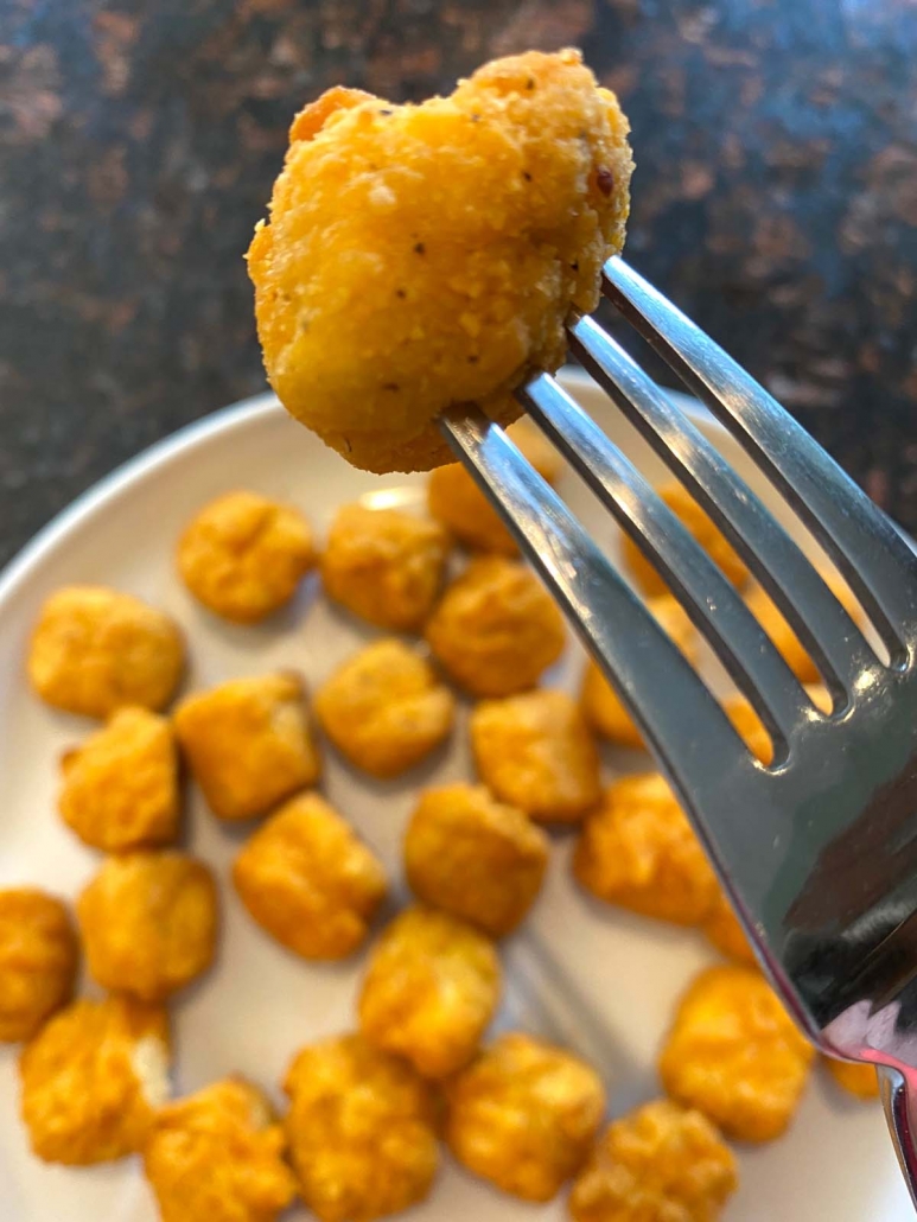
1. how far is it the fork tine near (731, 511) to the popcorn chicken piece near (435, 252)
About 3.5 centimetres
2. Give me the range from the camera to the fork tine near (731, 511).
About 12.8 centimetres
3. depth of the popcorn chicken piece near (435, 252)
About 11.8 centimetres
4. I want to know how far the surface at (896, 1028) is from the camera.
About 12.4 centimetres
